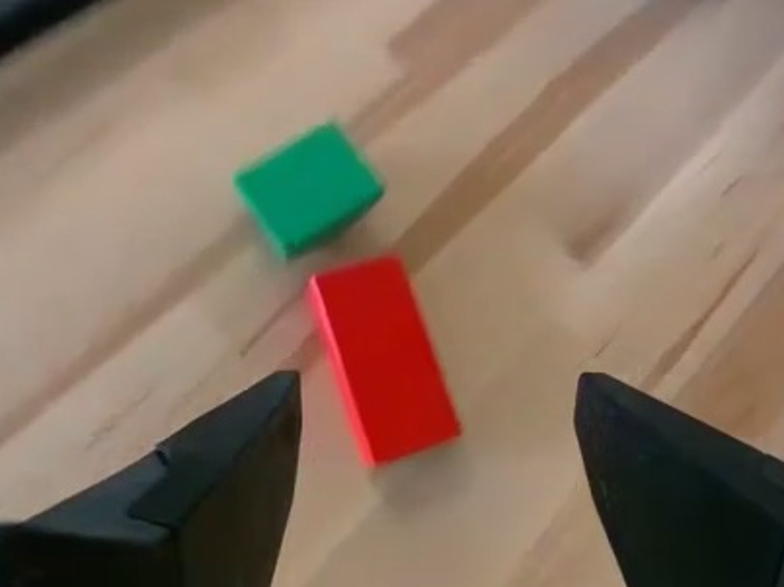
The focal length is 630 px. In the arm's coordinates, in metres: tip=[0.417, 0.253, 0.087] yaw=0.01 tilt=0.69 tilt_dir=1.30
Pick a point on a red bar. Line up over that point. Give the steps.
Red bar: pixel (383, 361)
Where the gripper would land: (365, 442)
Error right in the picture ≈ 0.004 m
Error up in the picture ≈ 0.024 m
Picture right, in the arm's axes = (cos(yaw), sin(yaw)) = (cos(0.01), sin(0.01)) = (1.000, 0.010)
Picture up, in the arm's axes = (-sin(yaw), cos(yaw)) = (-0.010, 1.000)
Move = error right · picture right + error up · picture up = 0.004 · (1.000, 0.010) + 0.024 · (-0.010, 1.000) = (0.004, 0.024) m
New position = tip + move = (0.417, 0.253) + (0.004, 0.024) = (0.421, 0.277) m
Distance to move = √(0.004² + 0.024²) = 0.024 m
Lined up to begin with (within 0.02 m)? 0.024 ≥ 0.02, so no
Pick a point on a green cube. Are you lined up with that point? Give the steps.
Green cube: pixel (307, 188)
Where the gripper would land: (365, 442)
Error right in the picture ≈ -0.021 m
Error up in the picture ≈ 0.075 m
Picture right, in the arm's axes = (cos(yaw), sin(yaw)) = (cos(0.01), sin(0.01)) = (1.000, 0.010)
Picture up, in the arm's axes = (-sin(yaw), cos(yaw)) = (-0.010, 1.000)
Move = error right · picture right + error up · picture up = -0.021 · (1.000, 0.010) + 0.075 · (-0.010, 1.000) = (-0.022, 0.075) m
New position = tip + move = (0.417, 0.253) + (-0.022, 0.075) = (0.395, 0.328) m
Distance to move = √((-0.022)² + 0.075²) = 0.078 m
Lined up (within 0.02 m)? 0.078 ≥ 0.02, so no
